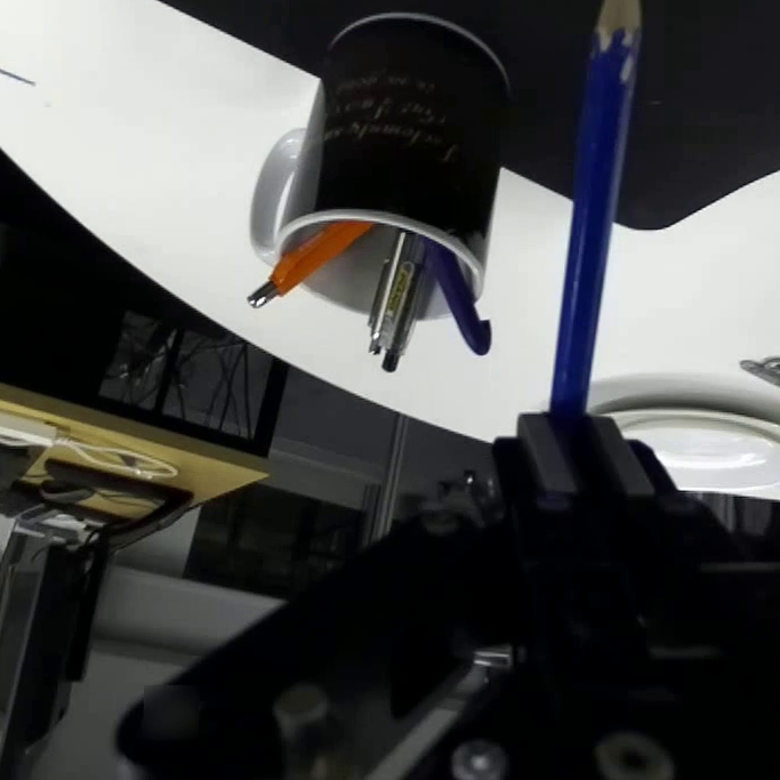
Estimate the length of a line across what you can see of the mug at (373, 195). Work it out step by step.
Real size ≈ 12.8 cm
Edges: (358, 311), (399, 14)
Size in pixels = √((399 − 358)² + (311 − 14)²) = 300 px
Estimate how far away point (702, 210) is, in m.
0.42
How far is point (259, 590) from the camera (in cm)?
413.5
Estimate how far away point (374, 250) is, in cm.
36.5
